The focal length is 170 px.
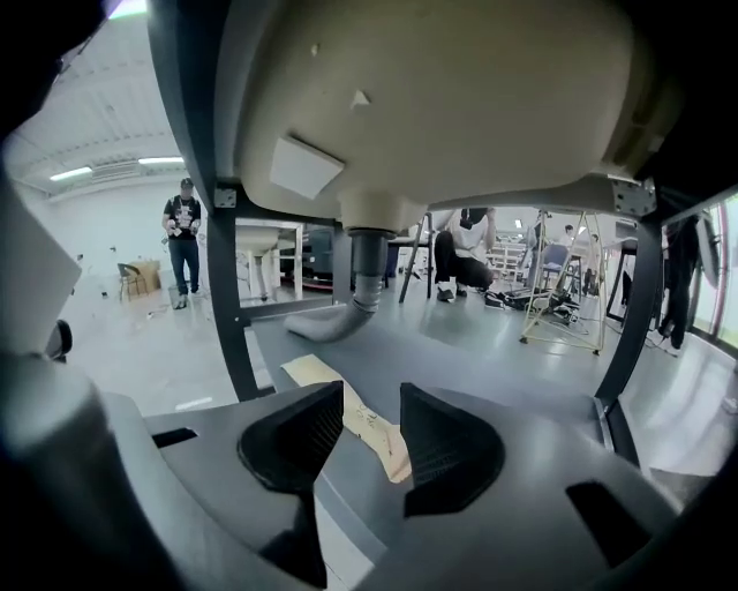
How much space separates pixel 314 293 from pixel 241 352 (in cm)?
81.5

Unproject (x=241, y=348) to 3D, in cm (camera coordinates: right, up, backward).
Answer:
(-32.8, -13.1, -37.6)

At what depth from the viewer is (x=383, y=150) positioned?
10.0cm

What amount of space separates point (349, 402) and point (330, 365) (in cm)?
8.1

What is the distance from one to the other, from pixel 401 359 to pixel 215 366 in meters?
1.075

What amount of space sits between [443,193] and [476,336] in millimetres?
672

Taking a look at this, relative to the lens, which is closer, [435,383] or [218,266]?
[435,383]

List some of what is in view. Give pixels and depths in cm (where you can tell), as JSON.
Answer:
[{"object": "flat tan packet", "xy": [349, 406], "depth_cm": 17.2}, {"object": "drain pipe", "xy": [366, 272], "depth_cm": 18.8}, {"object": "standing person", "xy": [183, 238]}, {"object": "grey shelf", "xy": [432, 367], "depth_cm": 25.0}, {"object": "sink basin", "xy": [438, 104]}, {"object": "crouching person", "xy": [461, 249], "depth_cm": 131.4}]

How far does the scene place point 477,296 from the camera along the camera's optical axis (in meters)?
1.388

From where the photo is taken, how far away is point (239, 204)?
1.019 ft

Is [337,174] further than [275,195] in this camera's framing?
No

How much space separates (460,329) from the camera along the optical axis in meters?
0.713

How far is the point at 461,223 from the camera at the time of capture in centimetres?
115.8

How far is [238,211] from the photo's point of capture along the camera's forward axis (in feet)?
1.025

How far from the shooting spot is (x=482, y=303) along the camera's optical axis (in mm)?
1174

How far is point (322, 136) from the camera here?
0.288ft

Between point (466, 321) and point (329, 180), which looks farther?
point (466, 321)

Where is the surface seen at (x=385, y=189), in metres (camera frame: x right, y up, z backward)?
(0.015, 0.103, -0.152)
